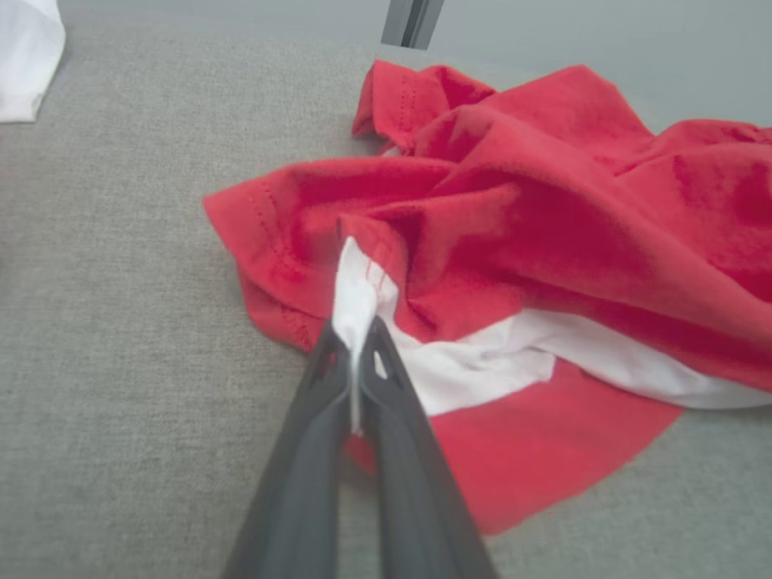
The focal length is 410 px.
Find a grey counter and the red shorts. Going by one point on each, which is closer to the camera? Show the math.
Grey counter: pixel (121, 271), depth: about 13.5 cm
Red shorts: pixel (578, 229), depth: about 11.2 cm
Depths: 11.2 < 13.5
Closer: red shorts
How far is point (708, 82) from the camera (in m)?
0.645
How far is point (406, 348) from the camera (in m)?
0.120
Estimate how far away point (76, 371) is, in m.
0.116
